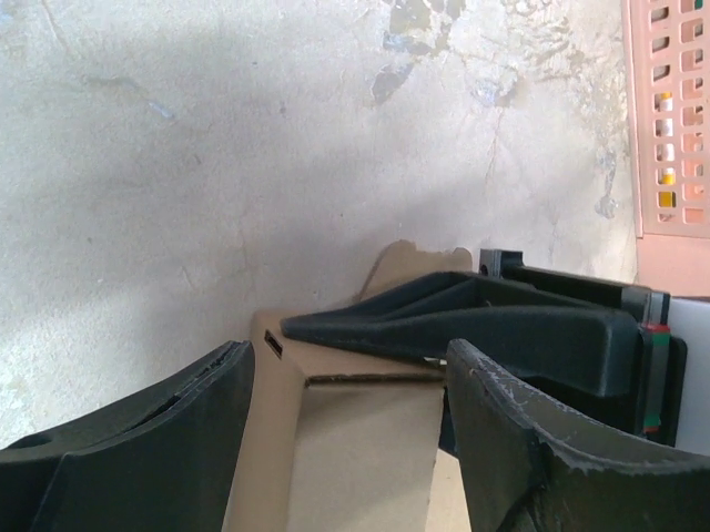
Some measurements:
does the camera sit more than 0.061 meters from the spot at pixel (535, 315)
Yep
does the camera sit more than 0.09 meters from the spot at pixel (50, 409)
Yep
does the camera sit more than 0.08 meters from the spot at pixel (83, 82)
Yep
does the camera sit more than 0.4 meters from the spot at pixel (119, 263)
Nope
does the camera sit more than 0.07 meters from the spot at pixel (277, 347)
Yep
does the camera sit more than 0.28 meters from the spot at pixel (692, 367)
Nope
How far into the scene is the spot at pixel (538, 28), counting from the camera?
0.312 meters
